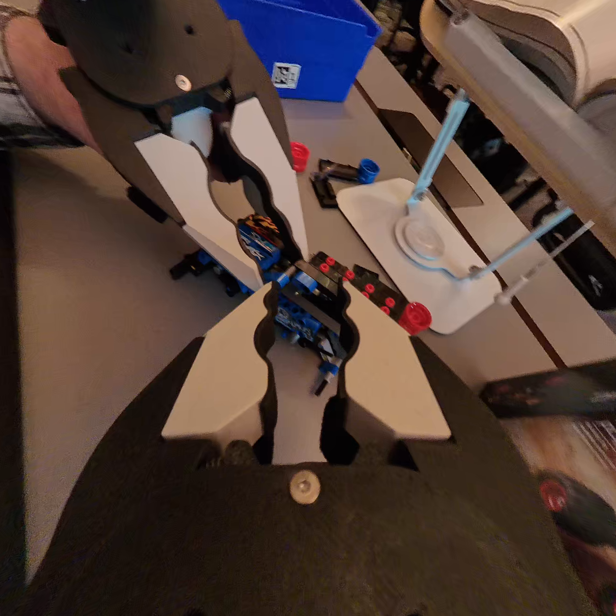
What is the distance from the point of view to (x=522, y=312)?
1.164ft

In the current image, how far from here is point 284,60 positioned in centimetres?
35.9

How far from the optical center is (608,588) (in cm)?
18.8

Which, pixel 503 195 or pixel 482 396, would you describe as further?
pixel 503 195

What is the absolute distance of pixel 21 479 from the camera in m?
0.147

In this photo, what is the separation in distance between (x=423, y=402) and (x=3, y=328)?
9.92 inches

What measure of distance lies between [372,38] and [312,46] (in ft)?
0.326

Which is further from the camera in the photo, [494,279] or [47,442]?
[494,279]

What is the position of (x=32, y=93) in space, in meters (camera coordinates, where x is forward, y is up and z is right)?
(0.150, 0.125, -0.160)

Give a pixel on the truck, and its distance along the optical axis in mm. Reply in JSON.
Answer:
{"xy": [310, 306], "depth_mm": 168}

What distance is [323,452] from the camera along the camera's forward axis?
0.202 m

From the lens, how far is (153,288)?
0.718 feet

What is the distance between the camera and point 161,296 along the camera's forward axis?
218 millimetres

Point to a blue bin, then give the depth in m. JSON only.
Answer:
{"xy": [300, 43], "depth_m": 0.348}

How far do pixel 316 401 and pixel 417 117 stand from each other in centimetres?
60.8

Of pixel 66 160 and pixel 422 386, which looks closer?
pixel 422 386

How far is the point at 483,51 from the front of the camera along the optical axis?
0.197m

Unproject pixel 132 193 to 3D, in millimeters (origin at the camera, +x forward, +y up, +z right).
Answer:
(148, 66, -100)
